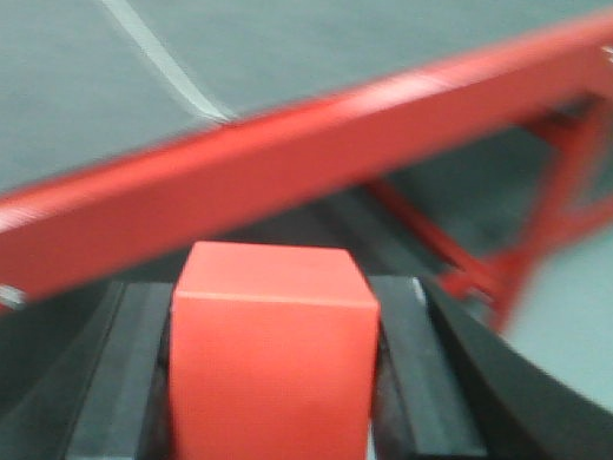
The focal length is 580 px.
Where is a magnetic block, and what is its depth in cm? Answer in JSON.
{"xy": [275, 323], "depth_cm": 9.2}
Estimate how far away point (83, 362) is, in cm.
8.7
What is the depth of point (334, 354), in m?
0.095
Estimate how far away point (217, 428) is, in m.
0.094
